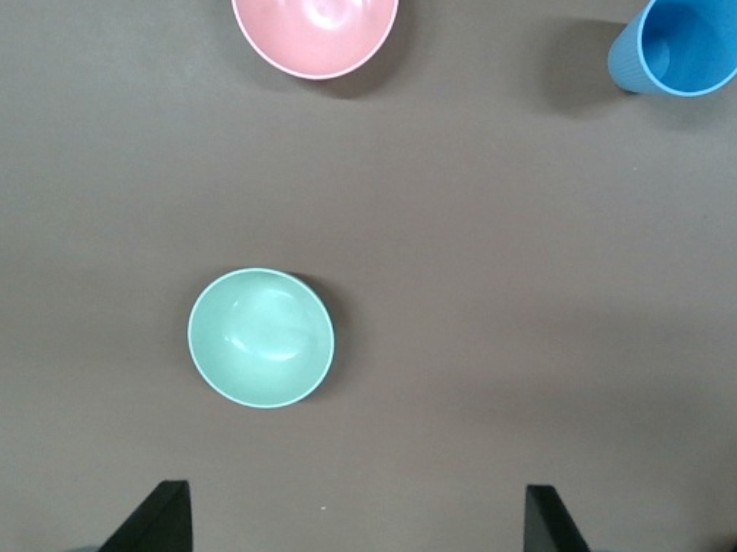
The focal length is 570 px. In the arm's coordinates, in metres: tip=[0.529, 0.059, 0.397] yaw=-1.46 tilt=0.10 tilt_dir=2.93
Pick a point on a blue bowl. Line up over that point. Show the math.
Blue bowl: pixel (261, 336)
Where the gripper would land: (397, 267)
Gap right in the image ≈ -0.137 m
Gap up in the image ≈ -0.068 m
Image right, in the arm's axes = (cos(yaw), sin(yaw)) = (cos(-1.46), sin(-1.46)) = (0.111, -0.994)
Image up, in the arm's axes = (-sin(yaw), cos(yaw)) = (0.994, 0.111)
Move = gap right · image right + gap up · image up = -0.137 · (0.111, -0.994) + (-0.068) · (0.994, 0.111) = (-0.083, 0.129) m
New position = tip + move = (0.529, 0.059) + (-0.083, 0.129) = (0.446, 0.188) m
Length of the move = √((-0.083)² + 0.129²) = 0.153 m
Already lined up (within 0.02 m)? 0.153 ≥ 0.02, so no
